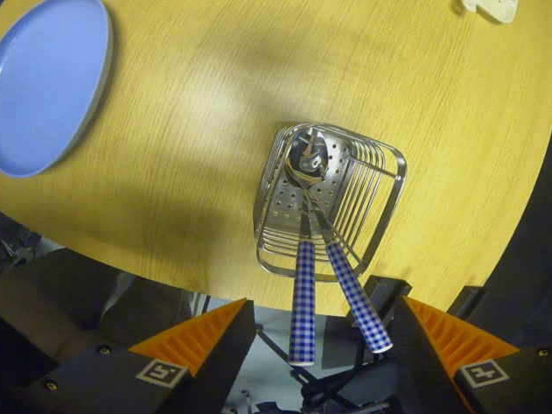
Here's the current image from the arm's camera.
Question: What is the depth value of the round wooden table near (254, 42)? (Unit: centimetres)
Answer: 21.3

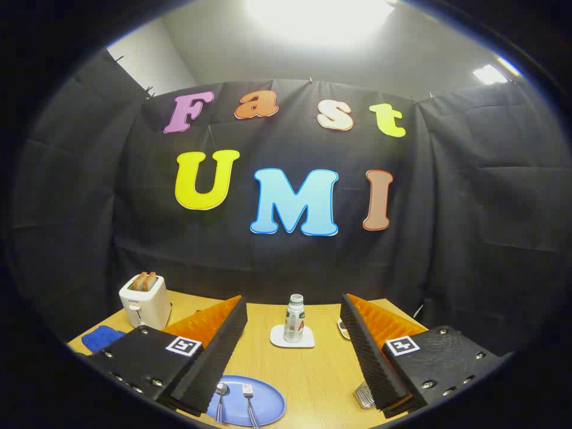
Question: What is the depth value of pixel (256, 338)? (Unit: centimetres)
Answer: 40.9

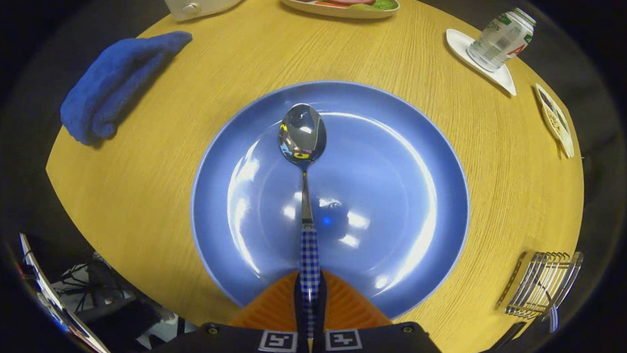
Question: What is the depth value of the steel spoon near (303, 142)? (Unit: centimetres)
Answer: 14.6

